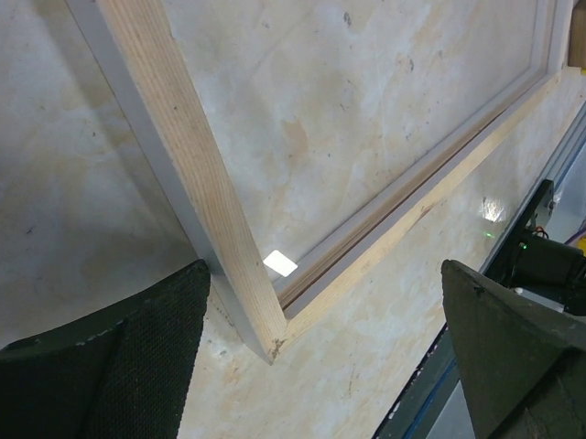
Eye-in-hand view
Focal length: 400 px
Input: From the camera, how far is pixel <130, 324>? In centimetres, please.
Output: 9.2 cm.
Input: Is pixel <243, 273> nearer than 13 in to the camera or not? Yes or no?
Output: Yes.
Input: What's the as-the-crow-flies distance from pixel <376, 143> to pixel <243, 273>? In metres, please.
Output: 0.107 m.
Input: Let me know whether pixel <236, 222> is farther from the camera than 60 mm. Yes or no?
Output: Yes.
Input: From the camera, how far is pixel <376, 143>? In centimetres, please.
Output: 21.0 cm.
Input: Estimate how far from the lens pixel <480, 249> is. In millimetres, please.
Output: 373 mm.
